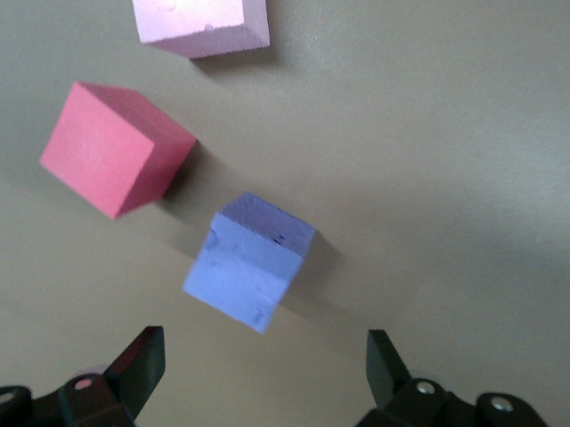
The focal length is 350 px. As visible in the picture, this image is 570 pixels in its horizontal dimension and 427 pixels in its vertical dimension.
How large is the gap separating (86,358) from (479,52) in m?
0.412

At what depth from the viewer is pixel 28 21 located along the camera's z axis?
253 millimetres

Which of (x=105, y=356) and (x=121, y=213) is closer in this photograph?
(x=121, y=213)

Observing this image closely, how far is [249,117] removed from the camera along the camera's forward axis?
24.4cm

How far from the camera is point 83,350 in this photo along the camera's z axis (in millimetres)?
330

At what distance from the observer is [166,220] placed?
277 mm

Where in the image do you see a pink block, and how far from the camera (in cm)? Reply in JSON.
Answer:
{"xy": [200, 21], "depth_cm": 17.7}

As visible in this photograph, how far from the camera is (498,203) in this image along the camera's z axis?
9.09 inches

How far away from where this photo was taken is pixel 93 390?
0.102 metres

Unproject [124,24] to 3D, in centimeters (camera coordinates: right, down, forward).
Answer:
(-11.6, -13.7, 24.2)

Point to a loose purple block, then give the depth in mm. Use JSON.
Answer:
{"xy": [250, 261], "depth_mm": 209}

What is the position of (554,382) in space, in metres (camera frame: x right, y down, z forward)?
(0.200, 0.124, 0.258)

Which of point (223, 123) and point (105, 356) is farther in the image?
point (105, 356)

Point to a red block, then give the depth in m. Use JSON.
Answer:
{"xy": [111, 147], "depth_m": 0.205}

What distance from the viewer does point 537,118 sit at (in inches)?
8.42

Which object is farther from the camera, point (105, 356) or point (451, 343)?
point (105, 356)

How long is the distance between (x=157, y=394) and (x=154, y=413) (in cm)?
2.4

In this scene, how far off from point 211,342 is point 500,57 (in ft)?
0.986

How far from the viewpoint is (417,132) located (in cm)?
22.8

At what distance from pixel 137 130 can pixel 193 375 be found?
228mm
